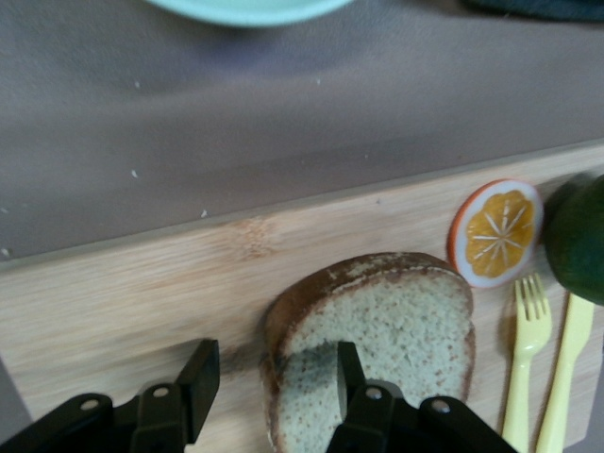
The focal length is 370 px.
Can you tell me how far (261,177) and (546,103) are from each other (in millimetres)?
157

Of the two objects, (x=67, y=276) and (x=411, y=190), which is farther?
(x=411, y=190)

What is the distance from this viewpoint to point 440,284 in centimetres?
16.2

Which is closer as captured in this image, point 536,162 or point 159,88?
point 159,88

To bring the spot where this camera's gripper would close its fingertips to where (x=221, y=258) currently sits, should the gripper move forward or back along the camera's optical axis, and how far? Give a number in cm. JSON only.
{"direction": "back", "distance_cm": 1.8}

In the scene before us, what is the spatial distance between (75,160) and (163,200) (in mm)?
33

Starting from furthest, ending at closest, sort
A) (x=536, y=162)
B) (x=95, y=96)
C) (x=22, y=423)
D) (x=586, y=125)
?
1. (x=586, y=125)
2. (x=536, y=162)
3. (x=22, y=423)
4. (x=95, y=96)

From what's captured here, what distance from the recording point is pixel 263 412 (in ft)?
0.577

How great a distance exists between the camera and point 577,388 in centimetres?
26.0

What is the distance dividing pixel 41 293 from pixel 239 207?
0.078m

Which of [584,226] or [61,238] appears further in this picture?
[584,226]

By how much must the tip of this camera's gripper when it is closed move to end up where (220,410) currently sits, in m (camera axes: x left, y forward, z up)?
(0.028, 0.003, -0.024)

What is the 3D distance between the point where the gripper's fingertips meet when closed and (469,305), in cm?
9.2

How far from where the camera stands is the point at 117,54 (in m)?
0.126

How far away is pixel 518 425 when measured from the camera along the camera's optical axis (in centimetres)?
23.8

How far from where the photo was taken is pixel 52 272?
0.127 m

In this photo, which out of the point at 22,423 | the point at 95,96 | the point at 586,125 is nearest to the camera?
the point at 95,96

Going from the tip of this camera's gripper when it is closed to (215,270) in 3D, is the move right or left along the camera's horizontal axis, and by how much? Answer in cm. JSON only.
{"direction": "left", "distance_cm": 2.5}

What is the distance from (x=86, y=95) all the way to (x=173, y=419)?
11.1 centimetres

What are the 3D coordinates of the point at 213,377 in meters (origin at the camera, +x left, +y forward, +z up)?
(0.038, 0.151, -0.062)

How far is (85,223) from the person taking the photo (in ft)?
0.455

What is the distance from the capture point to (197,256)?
142 mm

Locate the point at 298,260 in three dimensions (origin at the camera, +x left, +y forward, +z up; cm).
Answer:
(0.2, 15.7, -1.4)

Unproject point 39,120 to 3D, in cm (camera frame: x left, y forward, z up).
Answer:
(9.1, 12.5, 3.7)

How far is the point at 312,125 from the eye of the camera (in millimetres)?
155

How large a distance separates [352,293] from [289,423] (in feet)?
0.216

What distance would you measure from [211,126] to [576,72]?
0.628 ft
